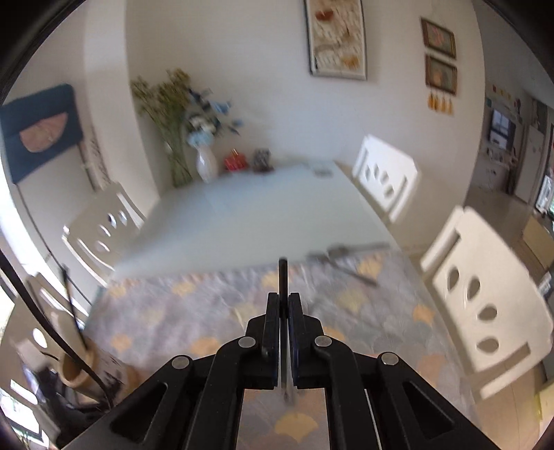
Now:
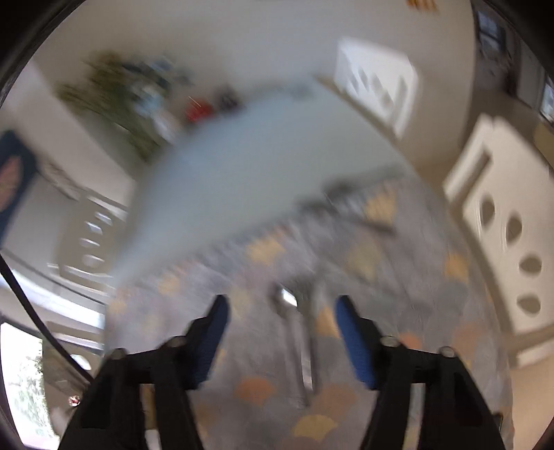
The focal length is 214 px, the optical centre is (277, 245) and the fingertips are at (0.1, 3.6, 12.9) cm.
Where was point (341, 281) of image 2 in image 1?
[333, 311]
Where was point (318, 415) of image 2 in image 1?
[300, 413]
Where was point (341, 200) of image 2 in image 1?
[341, 257]
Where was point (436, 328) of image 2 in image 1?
[404, 353]
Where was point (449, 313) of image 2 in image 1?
[415, 344]
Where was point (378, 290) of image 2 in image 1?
[360, 321]
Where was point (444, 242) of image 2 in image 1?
[415, 297]
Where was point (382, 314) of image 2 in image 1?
[362, 338]
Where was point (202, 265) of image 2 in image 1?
[219, 279]
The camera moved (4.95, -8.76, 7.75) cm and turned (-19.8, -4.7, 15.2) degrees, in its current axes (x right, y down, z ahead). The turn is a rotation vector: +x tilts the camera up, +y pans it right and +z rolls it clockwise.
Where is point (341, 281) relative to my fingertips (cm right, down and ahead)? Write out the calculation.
In image 1: (333, 311)
Lens distortion: small
Corrected for the turn = (333, 311) rotated by (19.8, 4.7, -15.2) degrees = (356, 218)
Shift in y = 218 - 281 = -63 px
Pixels from centre = 218 - 245 = -27 px
Depth = (focal length * move down - pixels from centre * move ahead) / shift = (214 * (-8.76) - (-27) * 7.75) / (-63) = (-1874.64 - (-209.25)) / (-63) = -1665.39 / (-63) = 26.4 cm
Right of the camera: about 8.2 cm
Down from the camera: about 4.6 cm
From the fingertips = (right, down, depth) - fingertips = (8.2, 4.6, 26.4) - (0.1, 3.6, 12.9) = (8.1, 1.0, 13.5) cm
Would the fingertips close on that exact spot? no
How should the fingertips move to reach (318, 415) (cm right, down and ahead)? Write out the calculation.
In image 1: (300, 413)
Lens distortion: too large to triangulate
Depth by eye: about 20.0 cm
Right of the camera: about 5.0 cm
Down from the camera: about 21.1 cm
From the fingertips = (right, down, depth) - fingertips = (5.0, 21.1, 20.0) - (0.1, 3.6, 12.9) = (4.9, 17.5, 7.1) cm
Would the fingertips close on that exact spot? no
